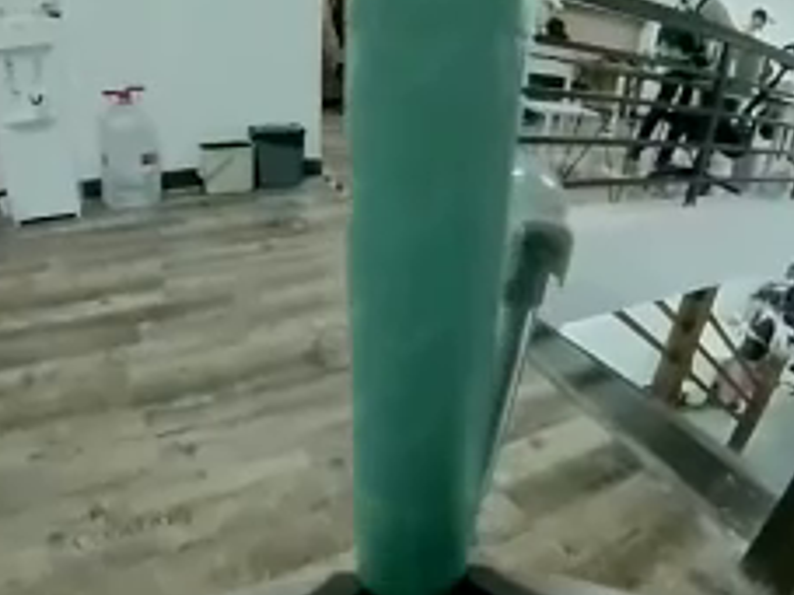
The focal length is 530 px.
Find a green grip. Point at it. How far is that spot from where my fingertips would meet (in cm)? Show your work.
Where the fingertips would meet: pixel (431, 559), depth: about 11.0 cm
Green grip: pixel (417, 481), depth: about 9.4 cm
Forward = object depth - fingertip depth = 9.4 - 11.0 = -1.6 cm
Right of the fingertips: about -0.4 cm
Down from the fingertips: about -2.3 cm
Total distance = sqrt(forward^2 + right^2 + down^2) = sqrt((-1.6)^2 + (-0.4)^2 + (-2.3)^2) = 2.8 cm
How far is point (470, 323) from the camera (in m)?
0.09
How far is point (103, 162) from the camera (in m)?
2.26
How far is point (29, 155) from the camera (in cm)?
197.6
